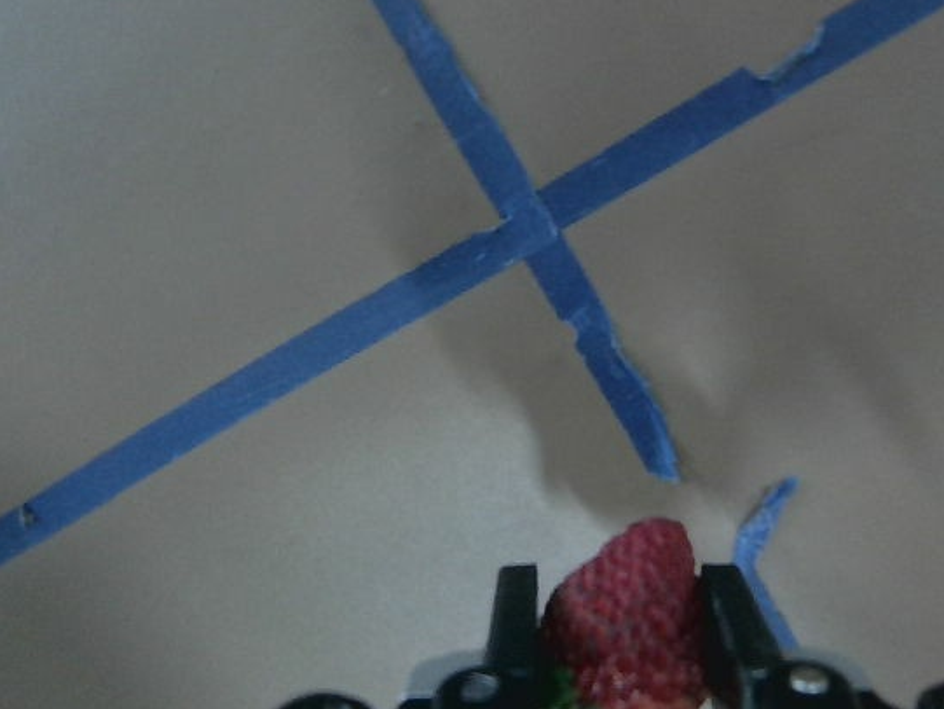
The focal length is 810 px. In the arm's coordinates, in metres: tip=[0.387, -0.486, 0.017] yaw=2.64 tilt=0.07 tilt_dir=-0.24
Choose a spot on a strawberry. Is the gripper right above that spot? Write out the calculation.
Strawberry: at (622, 619)
Where the gripper would land: (619, 616)
Offset right in the image ~ 0.001 m
Offset up in the image ~ 0.011 m
Image right, in the arm's axes = (cos(yaw), sin(yaw)) = (cos(2.64), sin(2.64)) = (-0.877, 0.481)
Image up, in the arm's axes = (-sin(yaw), cos(yaw)) = (-0.481, -0.877)
Move = offset right * image right + offset up * image up = 0.001 * (-0.877, 0.481) + 0.011 * (-0.481, -0.877) = (-0.006, -0.009) m
Target = tip + move = (0.387, -0.486) + (-0.006, -0.009) = (0.381, -0.495) m
Length of the move = sqrt((-0.006)**2 + (-0.009)**2) = 0.011 m
Lined up (within 0.02 m)? 0.011 < 0.02, so yes
